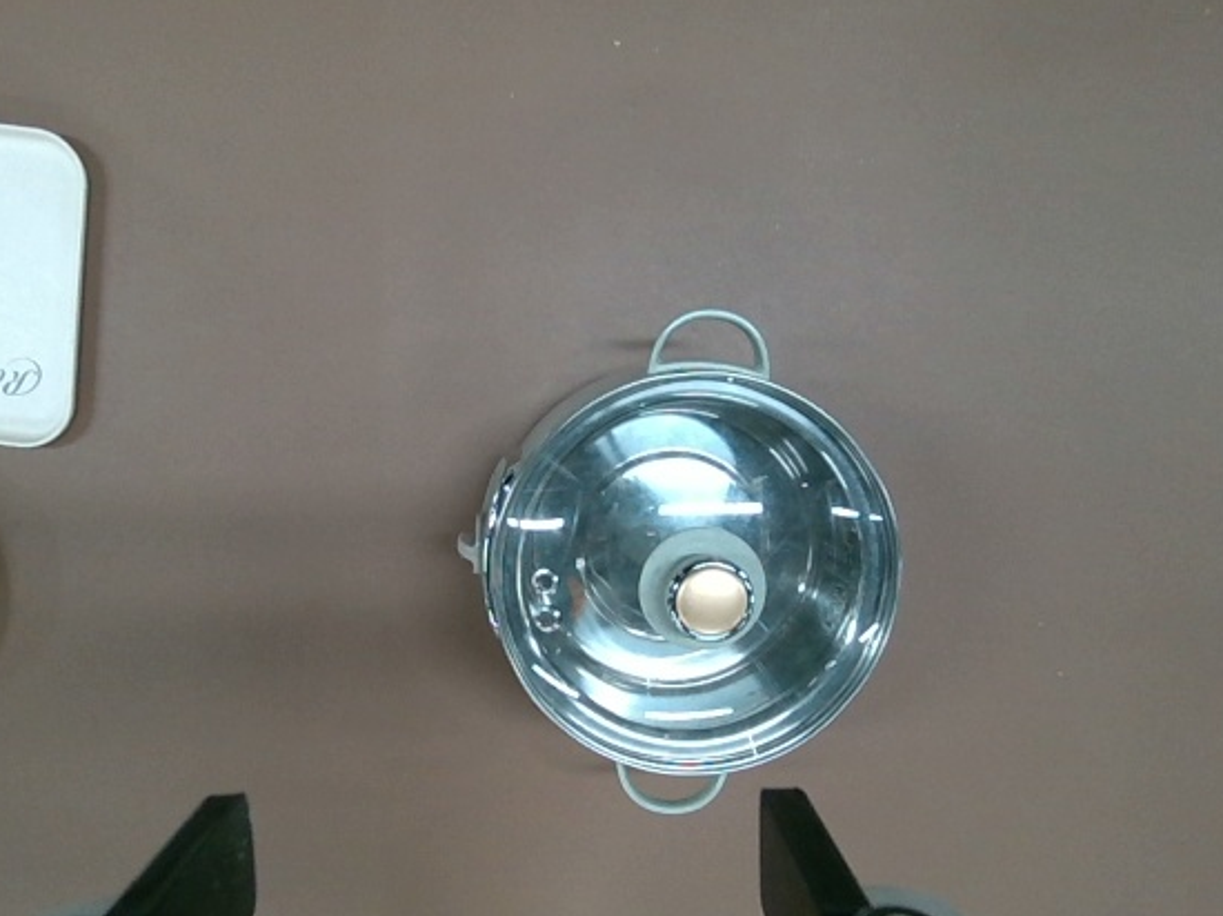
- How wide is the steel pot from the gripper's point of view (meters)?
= 0.242
